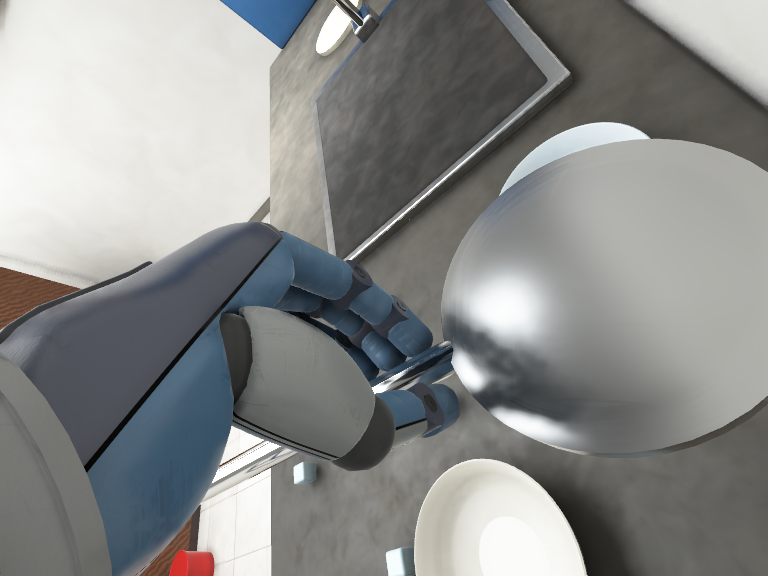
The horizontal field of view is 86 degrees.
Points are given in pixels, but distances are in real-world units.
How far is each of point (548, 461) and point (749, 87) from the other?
412 millimetres

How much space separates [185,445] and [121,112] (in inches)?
126.67

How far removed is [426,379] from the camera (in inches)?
5.75

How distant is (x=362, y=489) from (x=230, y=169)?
115.77 inches

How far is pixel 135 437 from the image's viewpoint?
0.055 metres

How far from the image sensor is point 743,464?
319 millimetres

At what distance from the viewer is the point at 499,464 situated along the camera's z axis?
1.329ft

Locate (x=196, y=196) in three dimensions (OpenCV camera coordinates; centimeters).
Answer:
(-144.5, -70.5, 319.4)

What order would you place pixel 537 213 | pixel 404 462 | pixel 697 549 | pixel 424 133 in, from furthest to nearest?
1. pixel 424 133
2. pixel 404 462
3. pixel 697 549
4. pixel 537 213

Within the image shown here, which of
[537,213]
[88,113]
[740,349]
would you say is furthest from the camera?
[88,113]

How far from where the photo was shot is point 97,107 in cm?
255.6

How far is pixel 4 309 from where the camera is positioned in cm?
245.9

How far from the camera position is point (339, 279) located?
0.454 ft

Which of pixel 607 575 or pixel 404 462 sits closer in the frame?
pixel 607 575

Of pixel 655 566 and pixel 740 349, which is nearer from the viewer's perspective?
pixel 740 349

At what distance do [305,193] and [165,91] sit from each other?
6.973 feet

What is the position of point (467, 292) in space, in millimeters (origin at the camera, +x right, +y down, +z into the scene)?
(29, 2, 145)

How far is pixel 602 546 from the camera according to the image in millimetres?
366

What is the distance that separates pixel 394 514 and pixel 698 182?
0.535 meters

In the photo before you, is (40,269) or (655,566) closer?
(655,566)

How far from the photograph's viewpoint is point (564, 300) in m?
0.121

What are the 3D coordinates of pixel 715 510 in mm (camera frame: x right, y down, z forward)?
(257, 173, 322)

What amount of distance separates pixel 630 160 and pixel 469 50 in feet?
2.245
